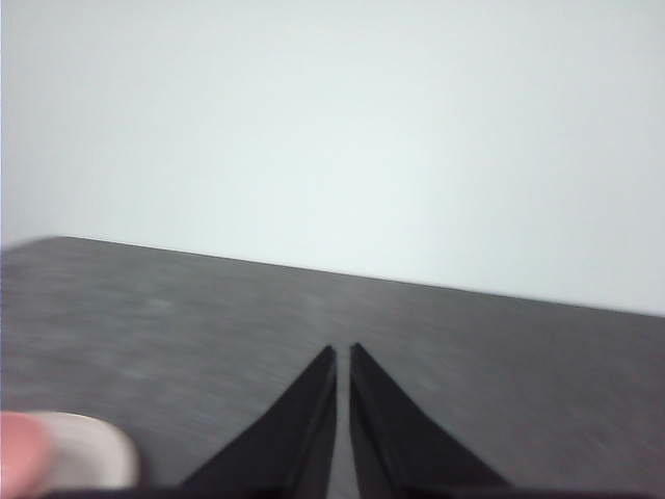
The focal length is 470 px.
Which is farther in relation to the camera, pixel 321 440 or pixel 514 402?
pixel 514 402

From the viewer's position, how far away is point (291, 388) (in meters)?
0.097

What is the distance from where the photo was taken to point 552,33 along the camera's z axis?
0.607 metres

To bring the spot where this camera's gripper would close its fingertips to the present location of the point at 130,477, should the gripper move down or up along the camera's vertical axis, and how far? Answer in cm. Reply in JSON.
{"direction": "down", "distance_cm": 15.6}

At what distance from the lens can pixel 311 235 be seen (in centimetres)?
80.8

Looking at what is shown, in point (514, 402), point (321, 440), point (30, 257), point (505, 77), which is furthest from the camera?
point (30, 257)

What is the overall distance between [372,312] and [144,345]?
0.305m

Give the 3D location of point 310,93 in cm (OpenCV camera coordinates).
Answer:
(-4.7, -24.0, 72.4)

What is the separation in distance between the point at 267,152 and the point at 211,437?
479mm

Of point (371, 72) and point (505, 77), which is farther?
point (371, 72)

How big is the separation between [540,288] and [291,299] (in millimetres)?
381

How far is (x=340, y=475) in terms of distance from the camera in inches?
15.63

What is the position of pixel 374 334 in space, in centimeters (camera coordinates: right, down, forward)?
(4.5, 11.4, 62.0)

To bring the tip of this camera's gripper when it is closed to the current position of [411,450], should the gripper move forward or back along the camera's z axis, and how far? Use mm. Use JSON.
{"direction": "back", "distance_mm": 49}

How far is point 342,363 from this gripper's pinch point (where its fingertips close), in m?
0.437

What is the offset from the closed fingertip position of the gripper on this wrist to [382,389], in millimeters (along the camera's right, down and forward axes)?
(8, -1, -28)

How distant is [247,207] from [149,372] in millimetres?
368

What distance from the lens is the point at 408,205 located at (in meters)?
0.736

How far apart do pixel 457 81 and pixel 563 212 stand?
23.9 cm

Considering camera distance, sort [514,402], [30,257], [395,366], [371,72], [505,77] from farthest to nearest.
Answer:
[30,257]
[371,72]
[505,77]
[395,366]
[514,402]

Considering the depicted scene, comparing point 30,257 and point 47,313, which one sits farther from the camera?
point 30,257

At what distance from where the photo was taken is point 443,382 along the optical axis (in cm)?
52.5

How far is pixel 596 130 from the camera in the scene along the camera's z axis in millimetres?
627

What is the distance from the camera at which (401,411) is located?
0.087m

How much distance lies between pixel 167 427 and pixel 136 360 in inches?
5.32

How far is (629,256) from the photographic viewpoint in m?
0.663

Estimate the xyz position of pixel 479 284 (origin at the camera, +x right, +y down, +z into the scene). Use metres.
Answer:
(0.220, 0.057, 0.744)
